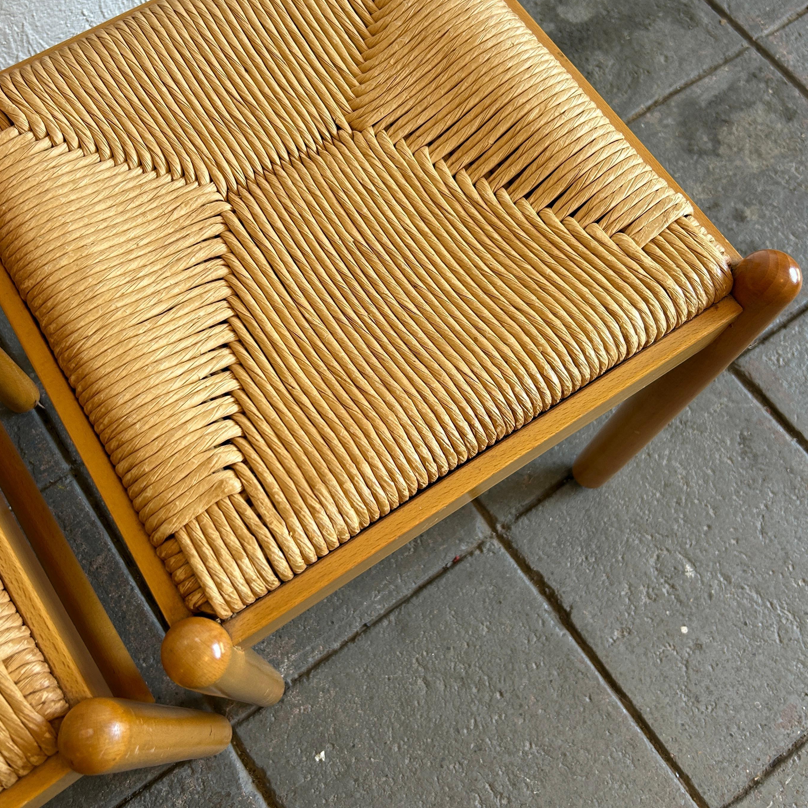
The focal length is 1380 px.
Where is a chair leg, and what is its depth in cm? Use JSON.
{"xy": [696, 372], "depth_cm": 97.4}
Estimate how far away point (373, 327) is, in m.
0.869
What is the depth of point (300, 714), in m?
1.176
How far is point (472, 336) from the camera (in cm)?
86.4
